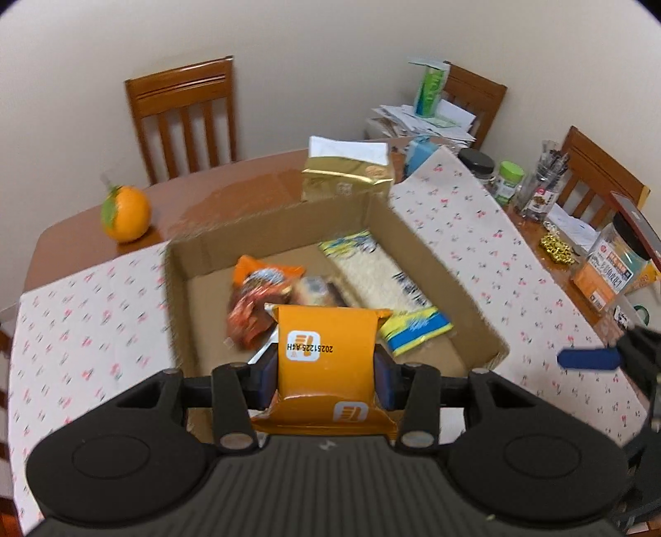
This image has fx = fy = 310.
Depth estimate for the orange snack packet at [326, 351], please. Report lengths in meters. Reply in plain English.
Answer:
The orange snack packet at [326, 351] appears at a camera distance of 0.139 meters.
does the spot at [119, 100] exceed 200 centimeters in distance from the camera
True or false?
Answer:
false
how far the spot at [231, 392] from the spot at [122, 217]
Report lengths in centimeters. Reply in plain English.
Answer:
A straight line from the spot at [231, 392] to the spot at [122, 217] would be 38.2 centimeters long.
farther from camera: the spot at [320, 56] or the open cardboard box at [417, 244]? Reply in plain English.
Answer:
Of the spot at [320, 56] and the open cardboard box at [417, 244], the one sitting further away is the spot at [320, 56].
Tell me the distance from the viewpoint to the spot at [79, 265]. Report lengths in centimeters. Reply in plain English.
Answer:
The distance from the camera to the spot at [79, 265] is 34.9 centimeters.
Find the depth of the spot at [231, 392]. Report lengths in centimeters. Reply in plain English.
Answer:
The camera sees the spot at [231, 392] at a depth of 8.1 centimeters.
